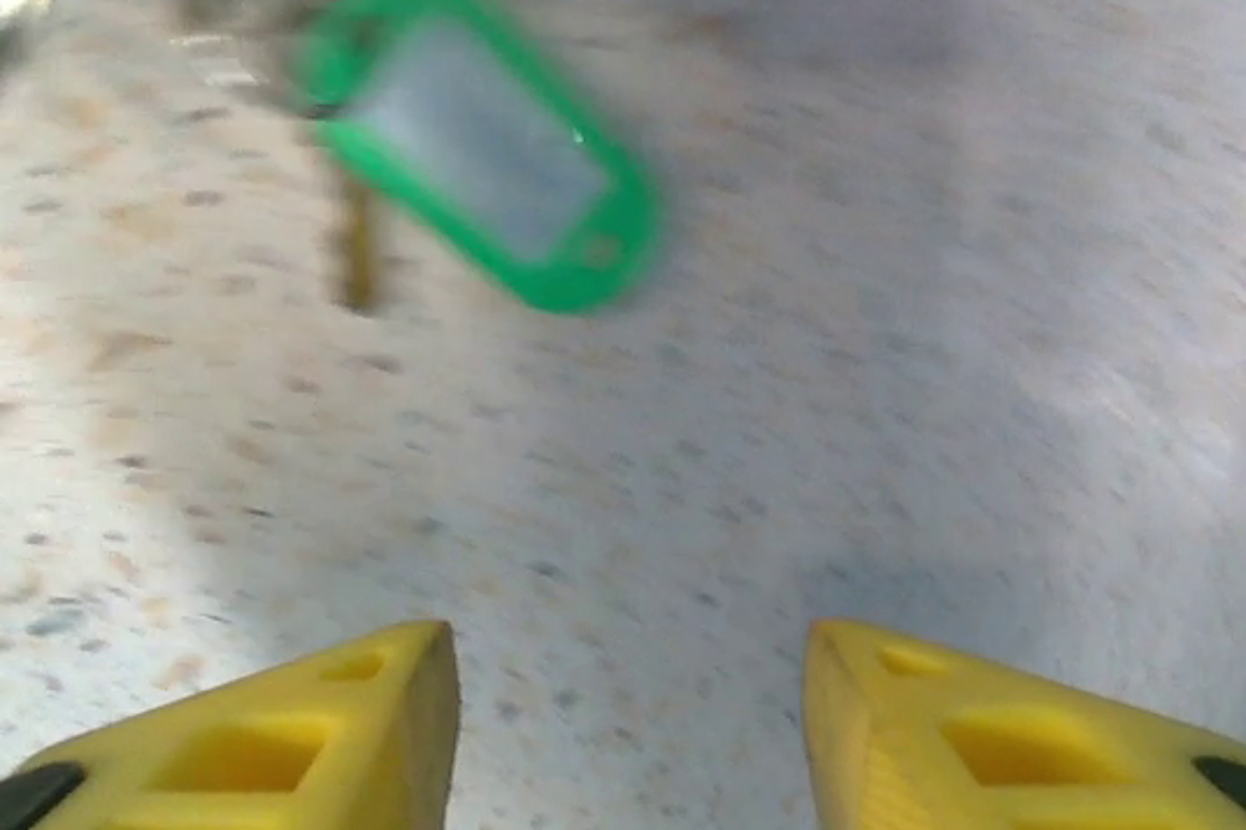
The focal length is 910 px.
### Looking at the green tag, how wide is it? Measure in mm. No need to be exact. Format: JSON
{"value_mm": 22}

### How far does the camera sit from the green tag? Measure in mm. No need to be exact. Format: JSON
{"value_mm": 98}

